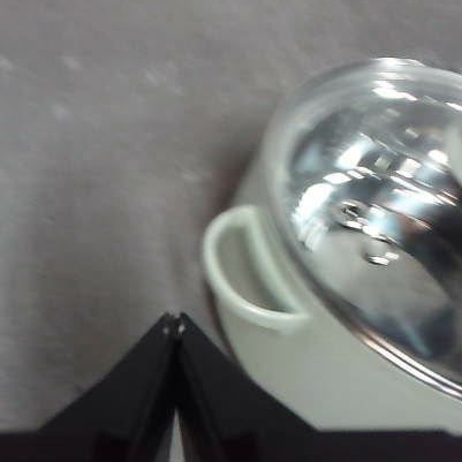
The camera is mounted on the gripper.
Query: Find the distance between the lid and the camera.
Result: Around 38.9 cm
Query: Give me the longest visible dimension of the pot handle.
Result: Around 6.6 cm
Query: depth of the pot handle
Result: Around 29.2 cm
